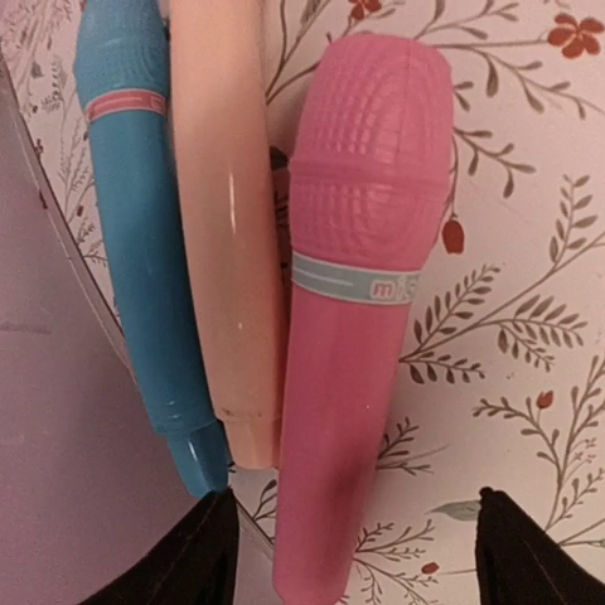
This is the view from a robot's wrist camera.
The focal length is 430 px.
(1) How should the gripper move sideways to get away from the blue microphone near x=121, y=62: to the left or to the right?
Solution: right
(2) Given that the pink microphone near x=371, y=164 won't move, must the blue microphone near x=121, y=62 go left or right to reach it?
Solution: right
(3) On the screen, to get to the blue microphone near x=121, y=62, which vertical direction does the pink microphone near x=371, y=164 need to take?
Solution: up
